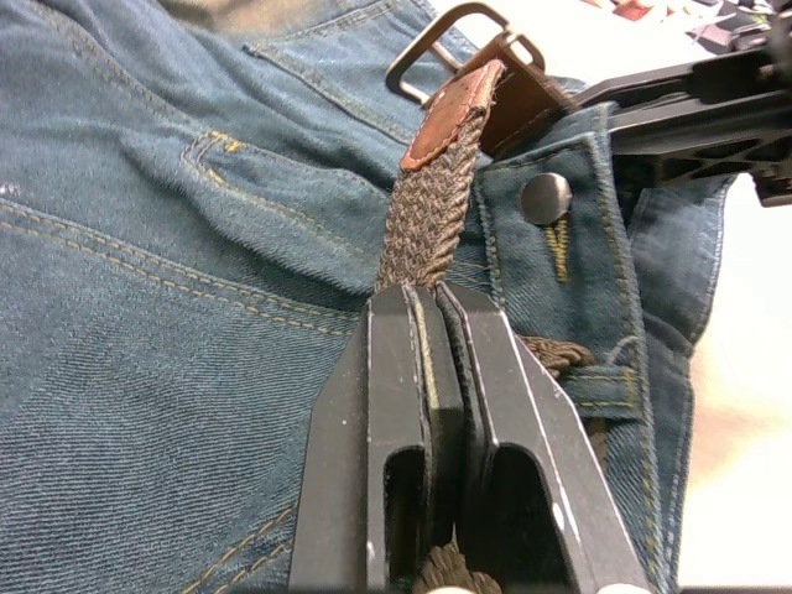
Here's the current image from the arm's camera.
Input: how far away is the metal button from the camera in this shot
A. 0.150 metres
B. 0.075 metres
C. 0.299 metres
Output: A
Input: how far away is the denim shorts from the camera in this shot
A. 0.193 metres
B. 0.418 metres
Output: A
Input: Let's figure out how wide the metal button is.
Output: 0.016 metres
